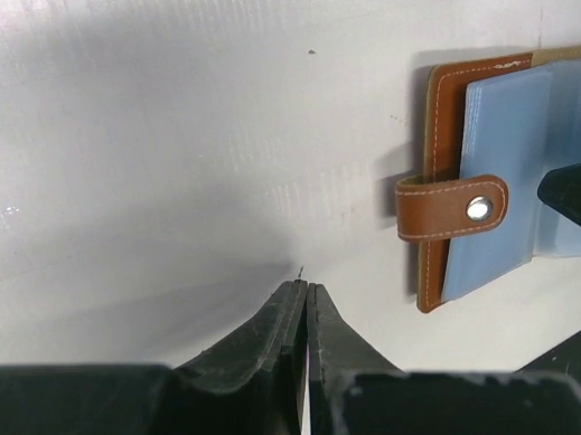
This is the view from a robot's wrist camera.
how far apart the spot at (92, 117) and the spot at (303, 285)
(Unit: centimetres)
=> 7.6
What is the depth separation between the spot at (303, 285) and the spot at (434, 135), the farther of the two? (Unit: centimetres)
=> 2.3
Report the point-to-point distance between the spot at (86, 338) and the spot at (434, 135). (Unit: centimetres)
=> 13.7
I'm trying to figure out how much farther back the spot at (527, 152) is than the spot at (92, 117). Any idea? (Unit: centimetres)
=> 5.1
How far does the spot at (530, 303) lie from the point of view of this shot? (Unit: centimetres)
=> 24.3
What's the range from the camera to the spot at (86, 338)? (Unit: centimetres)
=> 14.1
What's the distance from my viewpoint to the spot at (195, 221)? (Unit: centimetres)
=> 14.4
